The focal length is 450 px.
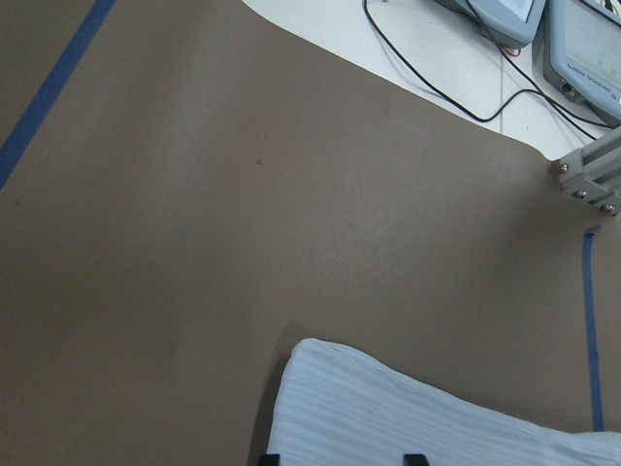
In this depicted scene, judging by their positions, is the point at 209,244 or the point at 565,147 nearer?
the point at 209,244

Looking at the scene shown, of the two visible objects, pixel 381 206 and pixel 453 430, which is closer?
pixel 453 430

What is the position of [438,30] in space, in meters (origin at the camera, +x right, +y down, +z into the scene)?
(0.163, -0.263, 0.579)

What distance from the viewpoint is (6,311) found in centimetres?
20.0

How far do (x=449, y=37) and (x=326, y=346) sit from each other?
19.29 inches

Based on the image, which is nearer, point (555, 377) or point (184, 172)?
point (184, 172)

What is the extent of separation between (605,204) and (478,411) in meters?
0.229

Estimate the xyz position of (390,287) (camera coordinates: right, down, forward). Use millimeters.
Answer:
(50, 33, 284)

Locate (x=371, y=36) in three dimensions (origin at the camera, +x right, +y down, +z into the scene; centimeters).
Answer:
(7.0, -23.2, 52.5)

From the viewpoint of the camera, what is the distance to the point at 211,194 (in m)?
0.259

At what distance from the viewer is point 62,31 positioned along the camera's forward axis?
10.19 inches

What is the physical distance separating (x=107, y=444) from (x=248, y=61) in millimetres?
240

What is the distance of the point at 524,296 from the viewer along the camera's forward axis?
1.069ft

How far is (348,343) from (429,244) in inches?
3.76

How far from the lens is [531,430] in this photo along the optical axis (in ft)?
0.932

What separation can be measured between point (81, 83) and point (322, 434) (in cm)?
23.2

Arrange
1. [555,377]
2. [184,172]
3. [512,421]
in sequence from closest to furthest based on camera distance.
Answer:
[184,172], [512,421], [555,377]

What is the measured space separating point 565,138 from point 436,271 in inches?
16.62

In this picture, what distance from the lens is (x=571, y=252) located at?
0.363m

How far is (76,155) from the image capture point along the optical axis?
9.30 inches

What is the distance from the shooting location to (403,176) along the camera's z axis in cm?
32.2

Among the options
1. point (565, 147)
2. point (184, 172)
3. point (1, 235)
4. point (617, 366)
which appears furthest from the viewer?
point (565, 147)

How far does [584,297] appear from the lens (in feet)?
1.151
